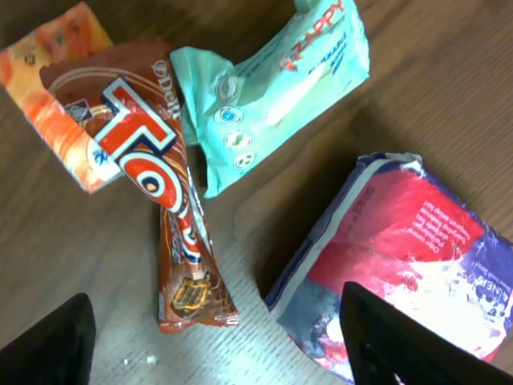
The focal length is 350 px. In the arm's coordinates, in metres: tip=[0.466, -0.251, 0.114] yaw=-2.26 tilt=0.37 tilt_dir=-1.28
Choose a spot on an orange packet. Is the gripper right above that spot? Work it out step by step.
Orange packet: at (72, 36)
Going straight down, the gripper lands at: (172, 236)
Offset right in the image ≈ -0.048 m
Offset up in the image ≈ 0.101 m
Image right, in the arm's axes = (cos(yaw), sin(yaw)) = (cos(-2.26), sin(-2.26)) = (-0.636, -0.772)
Image up, in the arm's axes = (-sin(yaw), cos(yaw)) = (0.772, -0.636)
Move = offset right × image right + offset up × image up = -0.048 × (-0.636, -0.772) + 0.101 × (0.772, -0.636) = (0.109, -0.027) m
Goal = tip + move = (0.466, -0.251) + (0.109, -0.027) = (0.575, -0.278) m
Distance to move = √(0.109² + (-0.027)²) = 0.112 m
Lined up (within 0.02 m)? 0.112 ≥ 0.02, so no
